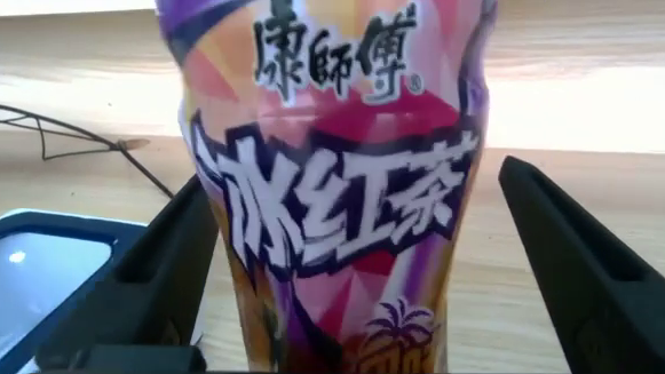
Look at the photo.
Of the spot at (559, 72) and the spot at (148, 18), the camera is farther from the spot at (148, 18).
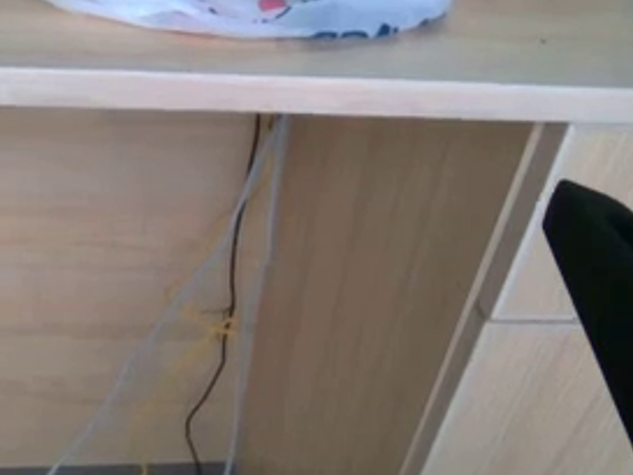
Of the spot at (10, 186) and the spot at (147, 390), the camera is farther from the spot at (147, 390).
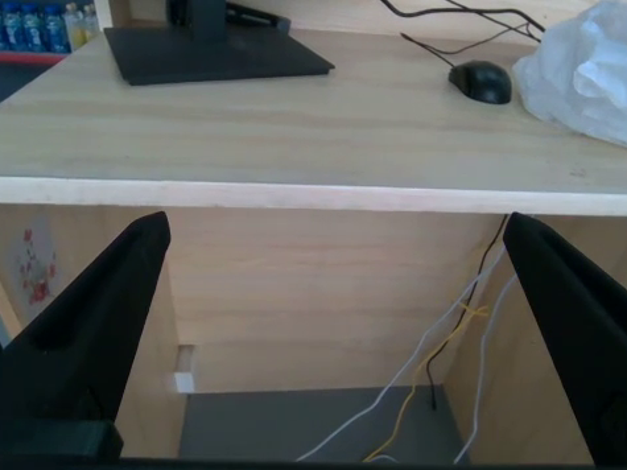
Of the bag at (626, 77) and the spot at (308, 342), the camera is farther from the spot at (308, 342).
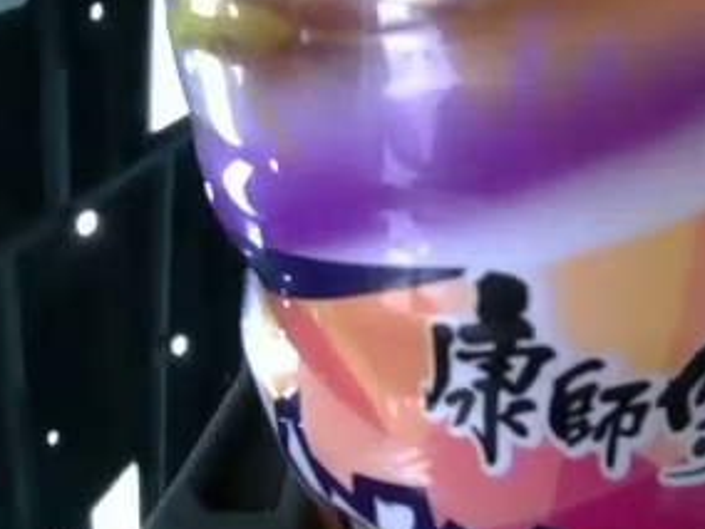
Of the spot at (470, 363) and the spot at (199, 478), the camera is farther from the spot at (199, 478).
